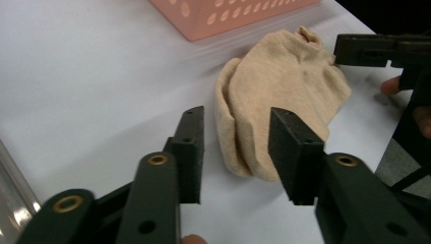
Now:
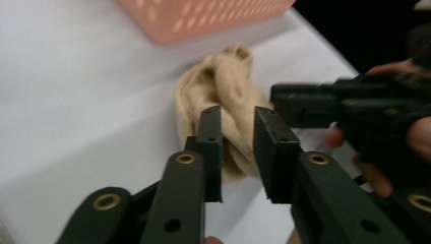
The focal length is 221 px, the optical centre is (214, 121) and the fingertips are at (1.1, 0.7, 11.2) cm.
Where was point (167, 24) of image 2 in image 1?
[200, 19]
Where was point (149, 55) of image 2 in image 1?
[185, 52]
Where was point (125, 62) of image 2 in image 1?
[160, 61]
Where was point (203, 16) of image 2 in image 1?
[237, 7]
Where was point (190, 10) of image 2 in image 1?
[224, 1]
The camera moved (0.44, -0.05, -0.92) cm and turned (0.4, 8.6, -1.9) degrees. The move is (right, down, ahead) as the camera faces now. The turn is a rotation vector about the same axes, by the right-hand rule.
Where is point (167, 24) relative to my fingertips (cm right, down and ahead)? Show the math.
Same point in image 1: (200, 19)
Lens distortion: small
With the camera's turn undone = (200, 19) rotated by (-0.4, -8.6, 1.9) degrees = (170, 18)
Parallax in y = 18 - 24 = -6 px, too small to triangulate
Depth by eye ≈ 16.0 cm
Right of the camera = (x - centre x) * depth / focal length = (167 - 214) * 16.0 / 221 = -3.4 cm
Down from the camera = (y - centre y) * depth / focal length = (24 - 121) * 16.0 / 221 = -7.0 cm
Offset = (right, down, depth) - fingertips = (-3.4, -7.0, 16.0) - (1.1, 0.7, 11.2) = (-4.5, -7.7, 4.8) cm
Would closing now pinch that exact spot? no
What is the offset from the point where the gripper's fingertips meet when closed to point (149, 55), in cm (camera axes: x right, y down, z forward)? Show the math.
Same point in image 1: (185, 52)
Lens distortion: small
With the camera's turn undone = (185, 52) rotated by (-0.4, -8.6, 1.9) degrees = (153, 50)
Parallax in y = 50 - 55 = -5 px, too small to triangulate
Depth by eye ≈ 16.9 cm
Right of the camera = (x - centre x) * depth / focal length = (149 - 214) * 16.9 / 221 = -5.0 cm
Down from the camera = (y - centre y) * depth / focal length = (55 - 121) * 16.9 / 221 = -5.0 cm
Offset = (right, down, depth) - fingertips = (-5.0, -5.0, 16.9) - (1.1, 0.7, 11.2) = (-6.1, -5.7, 5.7) cm
Would closing now pinch that exact spot? no
